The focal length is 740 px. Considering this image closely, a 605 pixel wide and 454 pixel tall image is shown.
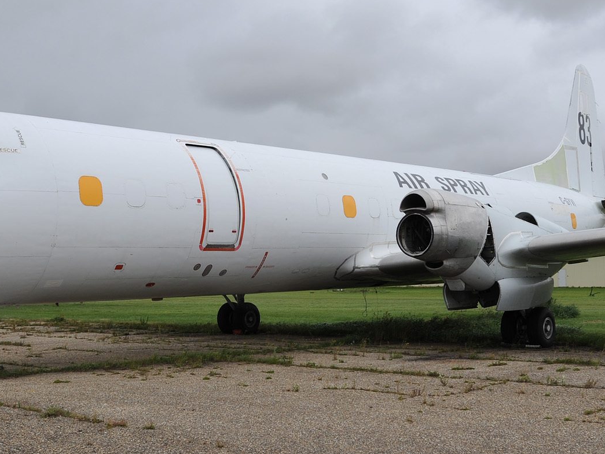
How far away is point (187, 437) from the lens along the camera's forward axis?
589 centimetres

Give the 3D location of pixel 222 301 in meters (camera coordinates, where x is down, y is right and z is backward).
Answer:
(3.80, -4.10, -37.53)

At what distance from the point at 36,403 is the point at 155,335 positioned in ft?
28.8

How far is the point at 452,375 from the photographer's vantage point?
9.81 metres

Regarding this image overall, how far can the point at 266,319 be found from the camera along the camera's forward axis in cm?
2251

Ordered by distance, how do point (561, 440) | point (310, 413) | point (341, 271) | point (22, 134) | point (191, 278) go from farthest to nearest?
point (341, 271), point (191, 278), point (22, 134), point (310, 413), point (561, 440)

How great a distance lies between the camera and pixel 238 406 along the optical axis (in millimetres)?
7360

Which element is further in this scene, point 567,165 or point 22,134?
point 567,165

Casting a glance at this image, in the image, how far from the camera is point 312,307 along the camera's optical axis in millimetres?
28925

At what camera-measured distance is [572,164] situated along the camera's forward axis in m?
22.3

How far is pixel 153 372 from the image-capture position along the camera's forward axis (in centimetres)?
988

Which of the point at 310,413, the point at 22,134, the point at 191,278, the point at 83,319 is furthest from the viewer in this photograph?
the point at 83,319

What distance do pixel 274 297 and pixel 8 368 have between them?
92.7ft

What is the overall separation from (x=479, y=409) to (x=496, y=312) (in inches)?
646

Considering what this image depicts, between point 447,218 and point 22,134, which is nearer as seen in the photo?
point 22,134

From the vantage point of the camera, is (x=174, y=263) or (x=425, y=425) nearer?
(x=425, y=425)

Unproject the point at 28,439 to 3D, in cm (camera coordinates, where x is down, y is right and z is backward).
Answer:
(168, -217, -574)

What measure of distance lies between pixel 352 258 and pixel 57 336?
6.84m

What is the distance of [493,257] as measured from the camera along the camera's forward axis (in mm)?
13081

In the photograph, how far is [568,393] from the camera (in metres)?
8.36

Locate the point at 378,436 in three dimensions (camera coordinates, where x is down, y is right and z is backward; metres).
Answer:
(1.69, 0.61, -6.04)

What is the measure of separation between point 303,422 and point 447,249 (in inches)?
237

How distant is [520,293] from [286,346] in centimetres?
430
